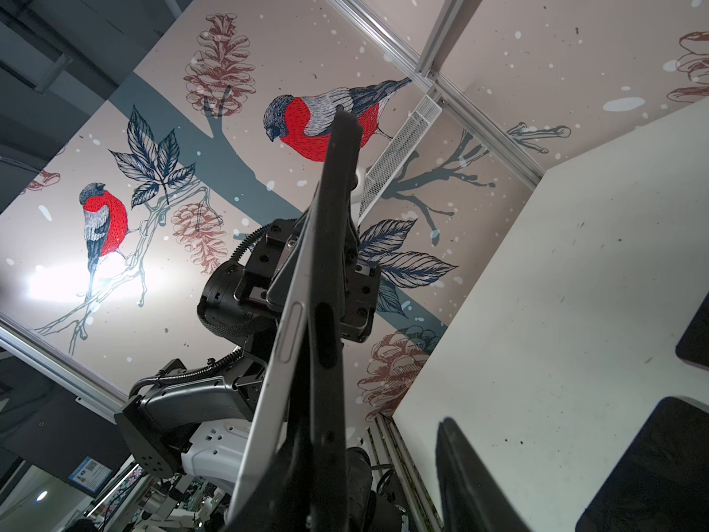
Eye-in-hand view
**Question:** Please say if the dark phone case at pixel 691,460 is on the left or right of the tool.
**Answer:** right

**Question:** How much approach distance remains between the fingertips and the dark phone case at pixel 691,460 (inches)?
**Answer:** 3.0

